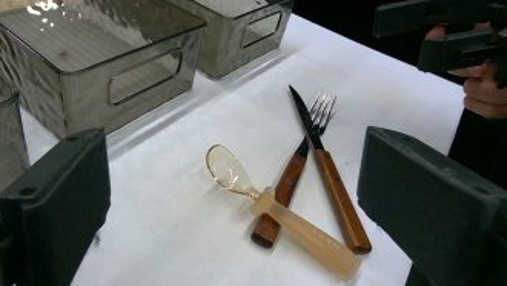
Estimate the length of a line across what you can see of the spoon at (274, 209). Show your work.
True size ≈ 14.1 cm
Opposite edges: (207, 154), (353, 274)
Size in the image = √((353 - 207)² + (274 - 154)²) = 189 px
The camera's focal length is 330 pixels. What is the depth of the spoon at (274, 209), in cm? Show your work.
Depth = focal length × true size / size in the image = 330 × 14.1 / 189 = 24.6 cm
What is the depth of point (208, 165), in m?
0.280
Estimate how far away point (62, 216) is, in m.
0.069
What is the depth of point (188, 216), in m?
0.244
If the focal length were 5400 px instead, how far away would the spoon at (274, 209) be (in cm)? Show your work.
Depth = focal length × true size / size in the image = 5400 × 14.1 / 189 = 402.9 cm
